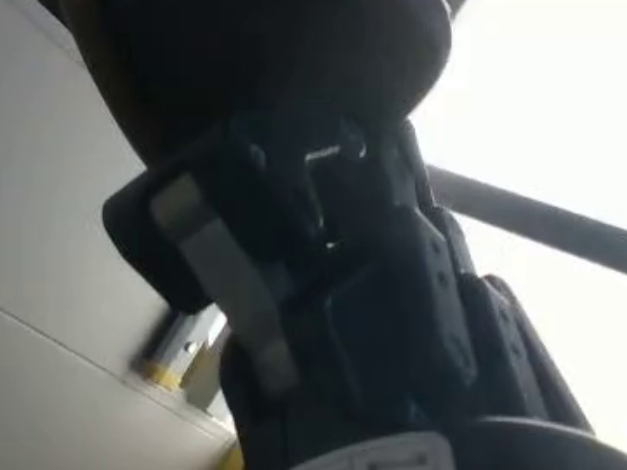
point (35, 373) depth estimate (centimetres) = 193.9
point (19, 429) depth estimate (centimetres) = 197.0
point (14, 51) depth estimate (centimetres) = 160.3
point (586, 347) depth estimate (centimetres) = 238.6
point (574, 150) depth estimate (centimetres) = 243.9
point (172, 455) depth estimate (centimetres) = 246.8
